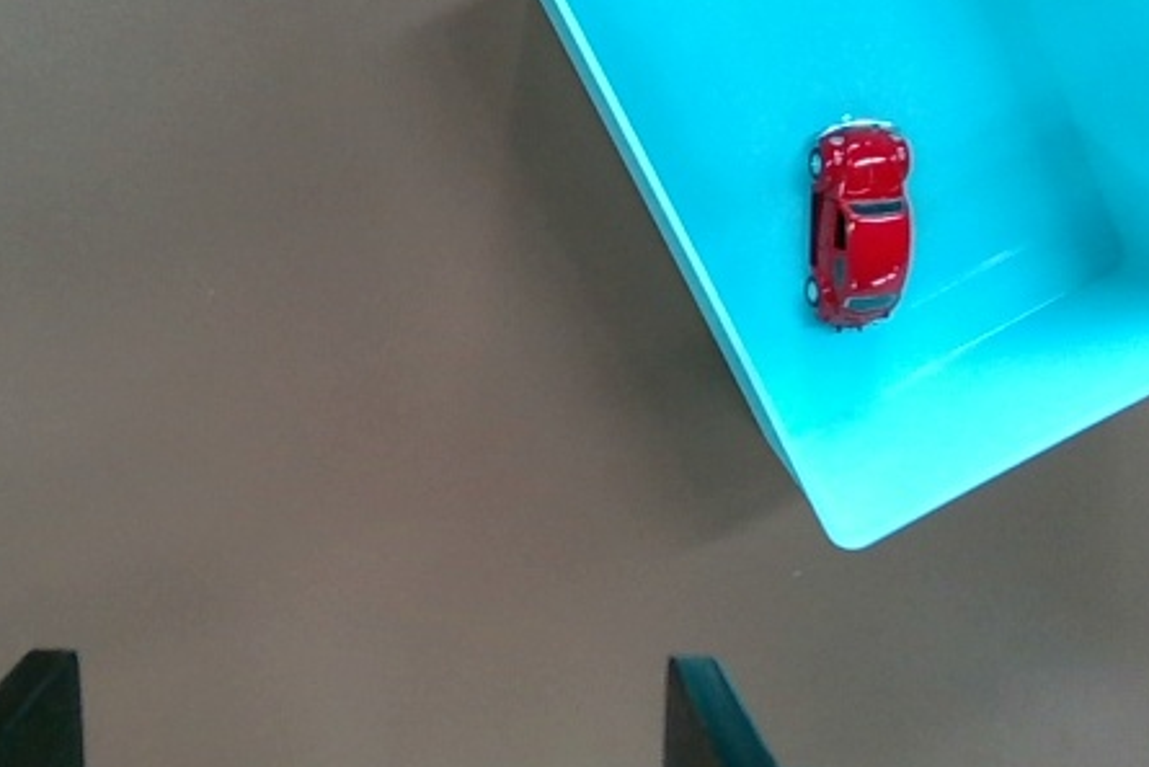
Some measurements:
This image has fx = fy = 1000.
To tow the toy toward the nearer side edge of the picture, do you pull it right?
yes

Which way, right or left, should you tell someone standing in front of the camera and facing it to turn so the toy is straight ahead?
left

